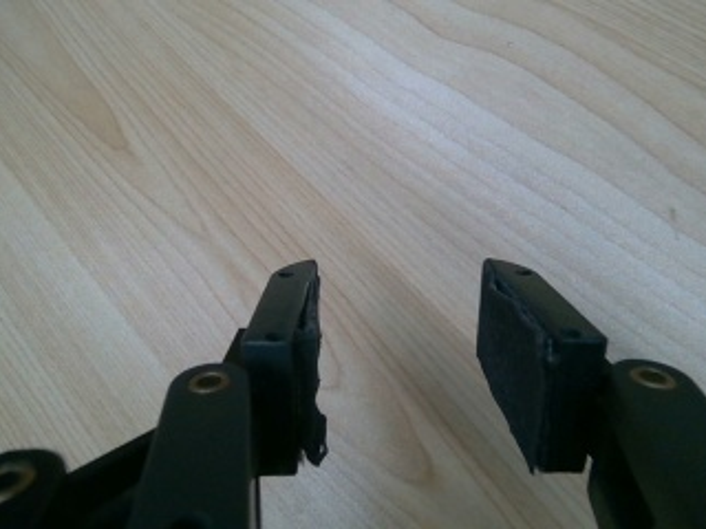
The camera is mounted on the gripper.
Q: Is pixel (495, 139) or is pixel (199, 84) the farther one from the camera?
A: Pixel (199, 84)
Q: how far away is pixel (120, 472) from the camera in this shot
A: Roughly 6.3 cm
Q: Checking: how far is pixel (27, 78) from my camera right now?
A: Roughly 19.7 cm
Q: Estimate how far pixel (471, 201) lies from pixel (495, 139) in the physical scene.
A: Roughly 2.3 cm
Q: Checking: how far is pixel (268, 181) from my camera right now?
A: Roughly 16.4 cm
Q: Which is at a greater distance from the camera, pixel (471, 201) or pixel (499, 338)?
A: Pixel (471, 201)
